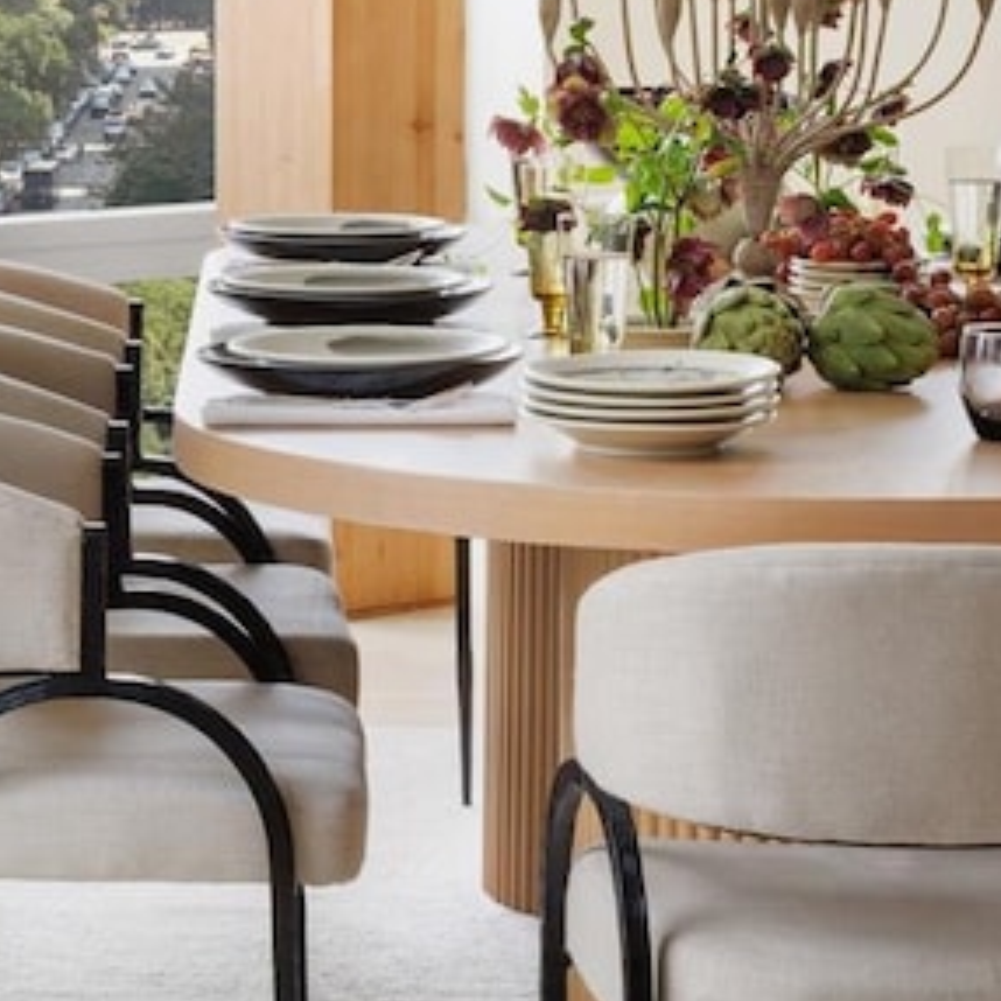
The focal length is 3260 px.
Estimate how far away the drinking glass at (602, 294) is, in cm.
336.5
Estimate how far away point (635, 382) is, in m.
3.062
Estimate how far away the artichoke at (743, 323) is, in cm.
338.1
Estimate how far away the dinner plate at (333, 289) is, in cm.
372.1
